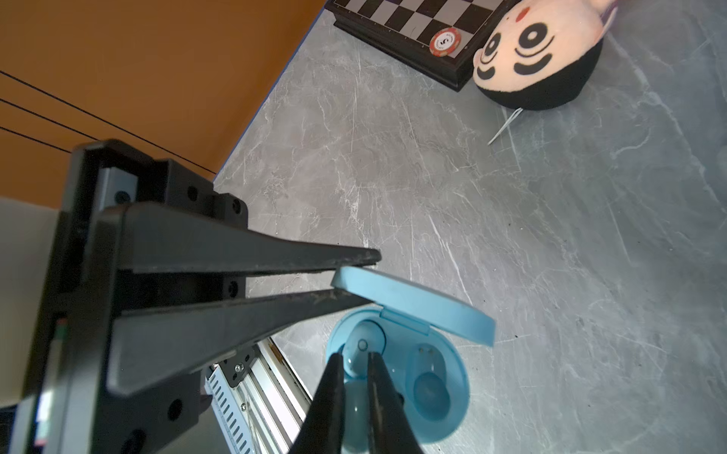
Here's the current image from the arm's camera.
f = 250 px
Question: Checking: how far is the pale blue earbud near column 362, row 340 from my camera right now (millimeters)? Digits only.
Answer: 103

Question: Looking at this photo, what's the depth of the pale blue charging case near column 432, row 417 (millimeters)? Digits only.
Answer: 95

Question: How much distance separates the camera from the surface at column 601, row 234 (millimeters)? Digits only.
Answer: 255

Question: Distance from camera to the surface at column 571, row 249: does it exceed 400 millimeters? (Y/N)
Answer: N

